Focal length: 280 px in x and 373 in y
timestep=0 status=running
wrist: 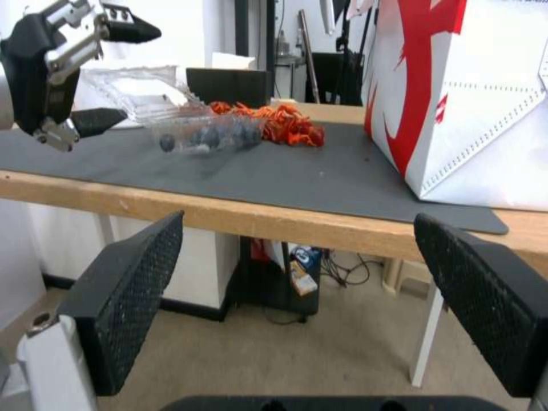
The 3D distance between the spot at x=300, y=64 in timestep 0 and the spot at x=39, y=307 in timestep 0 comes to 198.8 centimeters.
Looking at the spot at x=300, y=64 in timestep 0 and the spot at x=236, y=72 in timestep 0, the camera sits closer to the spot at x=236, y=72 in timestep 0.
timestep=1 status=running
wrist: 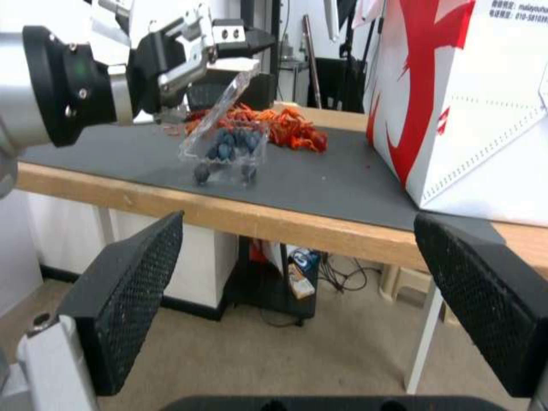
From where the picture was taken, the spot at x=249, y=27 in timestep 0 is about 113.7 centimeters away.
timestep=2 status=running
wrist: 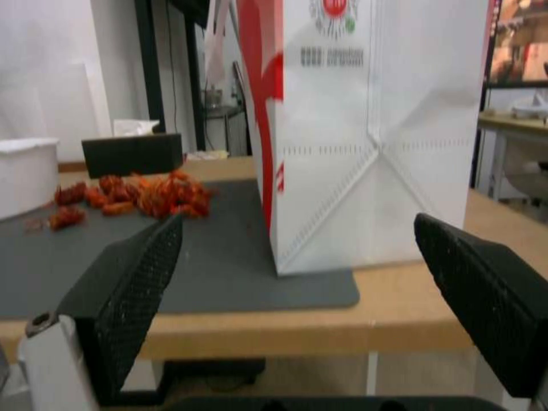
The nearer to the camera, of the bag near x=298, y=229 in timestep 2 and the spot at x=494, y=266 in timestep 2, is the spot at x=494, y=266 in timestep 2.
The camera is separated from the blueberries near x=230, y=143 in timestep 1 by 45.7 centimeters.
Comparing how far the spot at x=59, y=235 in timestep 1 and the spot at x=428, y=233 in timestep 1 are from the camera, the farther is the spot at x=59, y=235 in timestep 1.
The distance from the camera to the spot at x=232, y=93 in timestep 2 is 267.5 centimeters.
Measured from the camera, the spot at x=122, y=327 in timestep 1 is 7.5 centimeters away.
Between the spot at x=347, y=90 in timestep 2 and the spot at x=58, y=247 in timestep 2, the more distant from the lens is the spot at x=58, y=247 in timestep 2.
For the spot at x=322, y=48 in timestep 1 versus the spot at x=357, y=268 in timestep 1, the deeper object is the spot at x=322, y=48 in timestep 1.
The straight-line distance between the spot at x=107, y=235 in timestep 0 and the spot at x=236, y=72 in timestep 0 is 82.0 centimeters.
